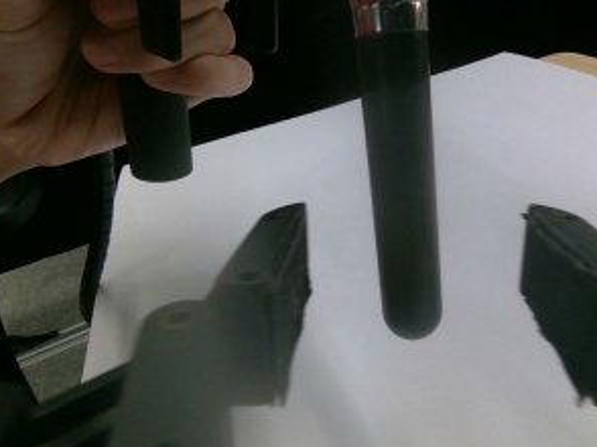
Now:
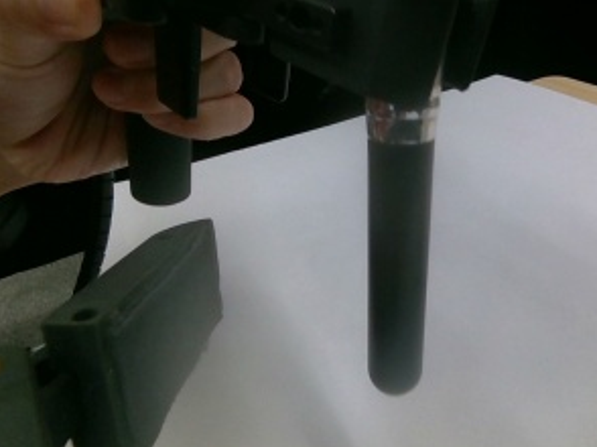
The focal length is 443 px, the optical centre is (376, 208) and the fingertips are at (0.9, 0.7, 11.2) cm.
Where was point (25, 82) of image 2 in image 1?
[12, 48]
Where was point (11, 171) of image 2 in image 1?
[6, 154]
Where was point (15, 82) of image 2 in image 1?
[1, 48]
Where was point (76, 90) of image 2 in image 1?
[66, 60]
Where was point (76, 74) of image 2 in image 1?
[65, 40]
